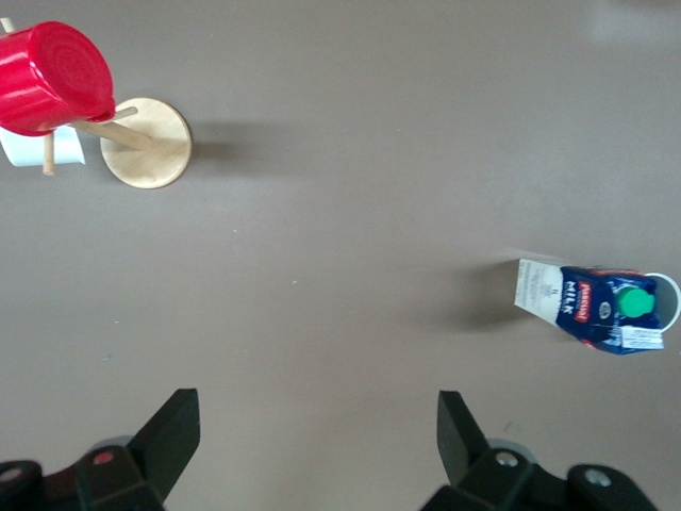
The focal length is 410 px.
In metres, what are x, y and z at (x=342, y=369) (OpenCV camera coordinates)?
(-0.003, 0.167, 0.628)

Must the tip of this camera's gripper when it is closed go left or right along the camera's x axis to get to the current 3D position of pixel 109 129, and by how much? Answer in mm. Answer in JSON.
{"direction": "left", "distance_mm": 258}

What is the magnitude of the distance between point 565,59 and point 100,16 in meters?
0.653

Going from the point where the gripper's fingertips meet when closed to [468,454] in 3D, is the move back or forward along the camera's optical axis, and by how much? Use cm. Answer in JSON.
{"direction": "back", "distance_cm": 5.0}

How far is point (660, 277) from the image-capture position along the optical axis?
0.526 metres

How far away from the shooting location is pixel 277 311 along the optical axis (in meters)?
0.616

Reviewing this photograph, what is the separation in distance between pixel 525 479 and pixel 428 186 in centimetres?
53.1

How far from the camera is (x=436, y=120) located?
588 mm

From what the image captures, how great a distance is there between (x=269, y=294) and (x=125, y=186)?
0.260 metres

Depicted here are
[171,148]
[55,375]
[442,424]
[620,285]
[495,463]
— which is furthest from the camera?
[55,375]

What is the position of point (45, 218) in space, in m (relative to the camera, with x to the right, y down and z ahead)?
(-0.436, -0.060, 0.596)

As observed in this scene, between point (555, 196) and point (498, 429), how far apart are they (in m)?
0.368

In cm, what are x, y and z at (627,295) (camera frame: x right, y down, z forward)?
(29.0, 3.6, 41.8)

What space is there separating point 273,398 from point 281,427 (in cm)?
4.8

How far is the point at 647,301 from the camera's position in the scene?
0.421m

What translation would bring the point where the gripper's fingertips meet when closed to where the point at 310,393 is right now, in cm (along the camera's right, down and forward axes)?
(-4.1, 14.2, 46.8)

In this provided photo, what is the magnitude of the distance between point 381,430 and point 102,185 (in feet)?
1.820

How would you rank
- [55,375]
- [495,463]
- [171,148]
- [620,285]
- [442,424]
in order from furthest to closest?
[55,375]
[171,148]
[620,285]
[442,424]
[495,463]

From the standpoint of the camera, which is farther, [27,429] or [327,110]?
[27,429]

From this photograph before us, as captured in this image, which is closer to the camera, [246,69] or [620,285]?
[620,285]

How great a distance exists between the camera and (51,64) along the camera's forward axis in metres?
0.286

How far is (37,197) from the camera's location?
59.2 cm

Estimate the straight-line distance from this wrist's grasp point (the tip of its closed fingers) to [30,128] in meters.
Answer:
0.327

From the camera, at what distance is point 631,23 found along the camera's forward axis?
0.576 meters

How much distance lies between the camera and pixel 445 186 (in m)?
0.598

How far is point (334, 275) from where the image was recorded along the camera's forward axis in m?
0.611
